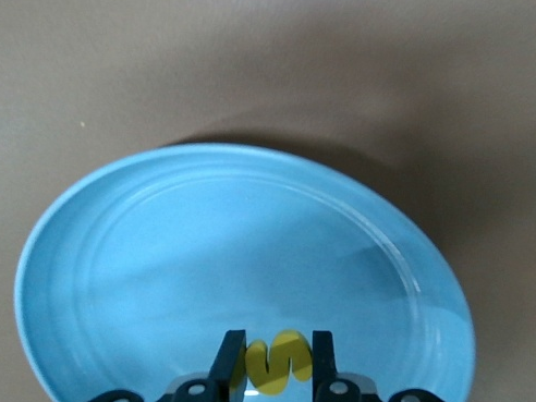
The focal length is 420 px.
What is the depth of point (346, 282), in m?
0.182
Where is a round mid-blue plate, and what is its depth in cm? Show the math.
Pixel: (181, 245)
Opposite edges: (16, 278), (453, 275)
Size in pixels = sqrt((453 - 16)^2 + (278 - 275)^2) = 437 px
Physical size: about 17.4 cm
Distance from the camera = focal length * physical size / size in pixels = 420 * 17.4 / 437 = 16.7 cm
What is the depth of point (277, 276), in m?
0.186
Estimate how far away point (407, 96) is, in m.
0.154
